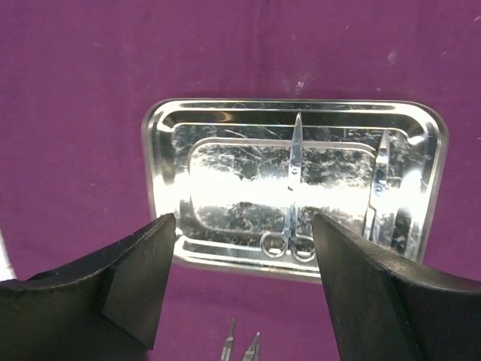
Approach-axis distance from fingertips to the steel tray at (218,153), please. Approx. 109 mm.
